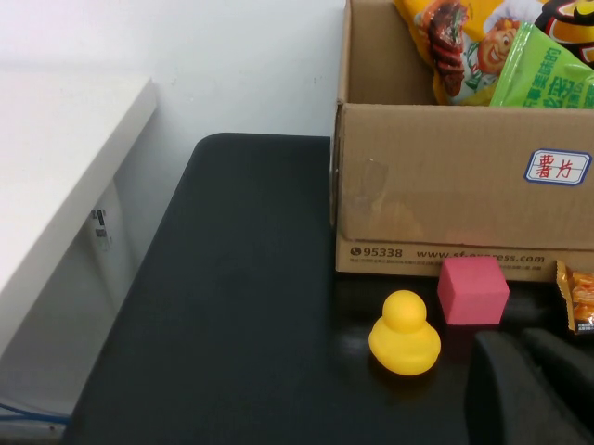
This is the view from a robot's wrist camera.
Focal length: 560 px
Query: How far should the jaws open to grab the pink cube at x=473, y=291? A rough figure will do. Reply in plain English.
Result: The real-world width of the pink cube at x=473, y=291 is close to 5 centimeters.
